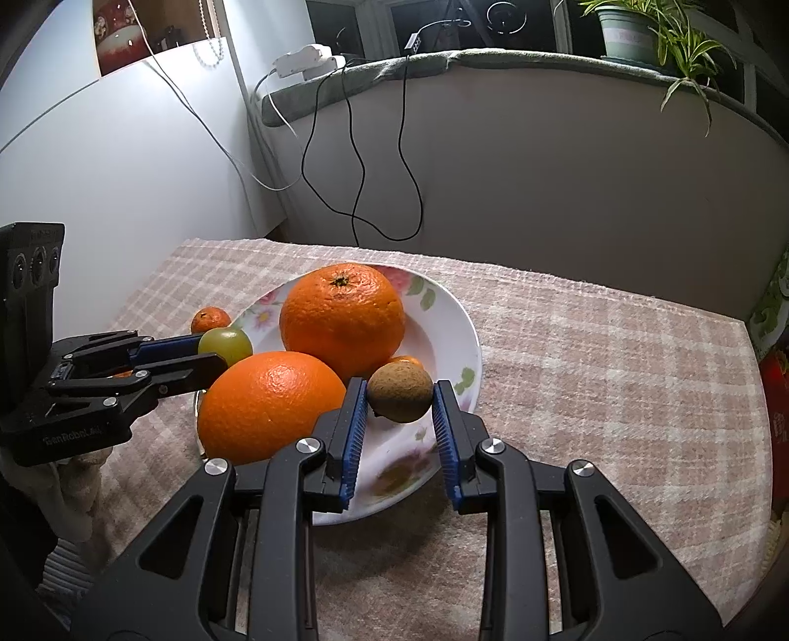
| camera-nearest of the small brown fruit @ (x=398, y=388) and the floral white plate @ (x=398, y=455) | the small brown fruit |
